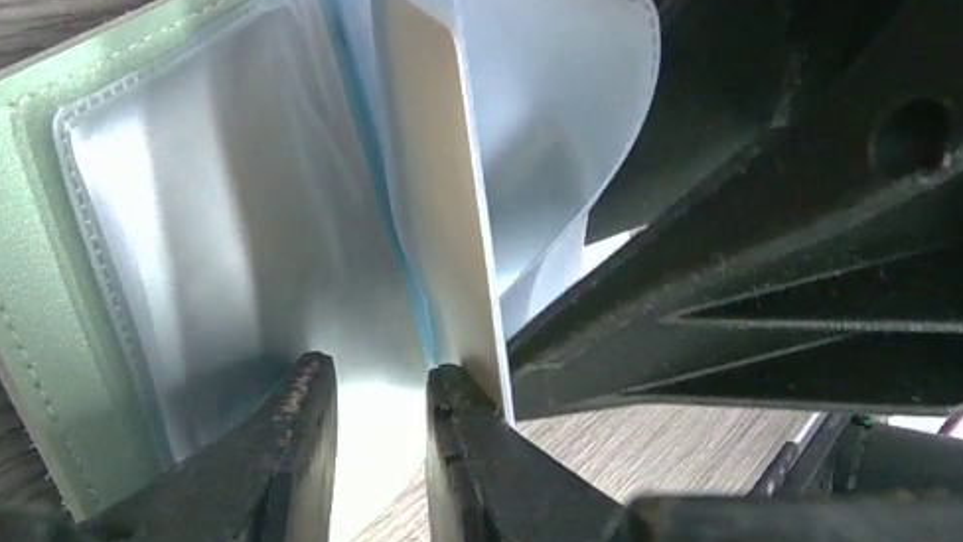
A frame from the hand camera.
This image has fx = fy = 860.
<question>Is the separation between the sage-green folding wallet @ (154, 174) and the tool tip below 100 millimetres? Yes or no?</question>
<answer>yes</answer>
